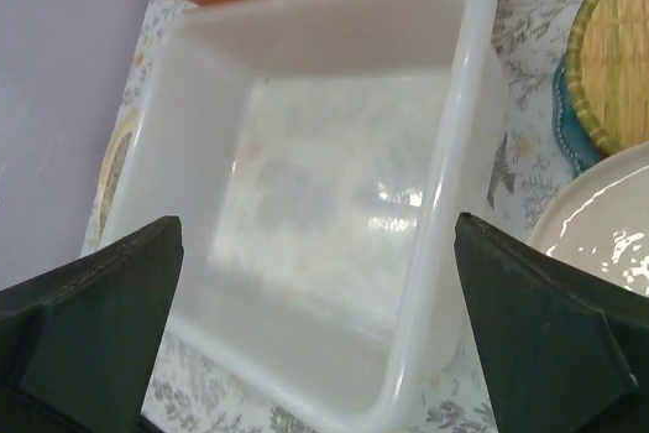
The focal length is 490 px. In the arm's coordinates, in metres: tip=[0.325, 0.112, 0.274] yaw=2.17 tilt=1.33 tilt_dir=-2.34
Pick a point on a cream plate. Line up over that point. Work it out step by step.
Cream plate: at (634, 222)
Where the gripper would land: (565, 297)
Gap right in the image ≈ 0.057 m
Gap up in the image ≈ 0.034 m
Image right, in the arm's axes = (cos(yaw), sin(yaw)) = (cos(2.17), sin(2.17)) = (-0.564, 0.826)
Image up, in the arm's axes = (-sin(yaw), cos(yaw)) = (-0.826, -0.564)
Move = gap right × image right + gap up × image up = 0.057 × (-0.564, 0.826) + 0.034 × (-0.826, -0.564) = (-0.060, 0.028) m
New position = tip + move = (0.325, 0.112) + (-0.060, 0.028) = (0.265, 0.140) m
Distance to move = √((-0.060)² + 0.028²) = 0.066 m
Lined up already (within 0.02 m)? 0.066 ≥ 0.02, so no
